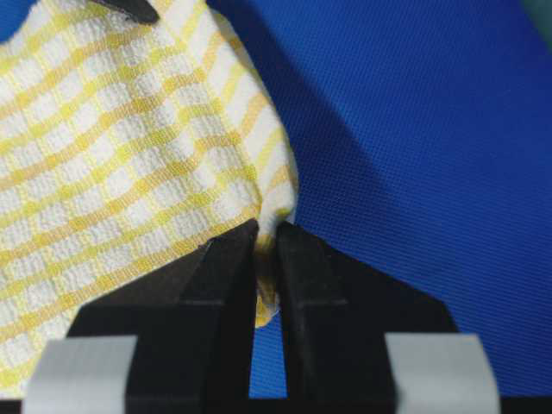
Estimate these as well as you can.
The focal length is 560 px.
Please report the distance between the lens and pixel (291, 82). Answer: 0.208 meters
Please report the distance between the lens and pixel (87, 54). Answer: 0.190 meters
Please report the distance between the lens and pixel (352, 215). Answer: 0.200 meters
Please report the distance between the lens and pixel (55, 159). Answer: 0.192 meters
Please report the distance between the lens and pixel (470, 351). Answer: 0.075 meters
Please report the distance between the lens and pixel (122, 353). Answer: 0.074 meters
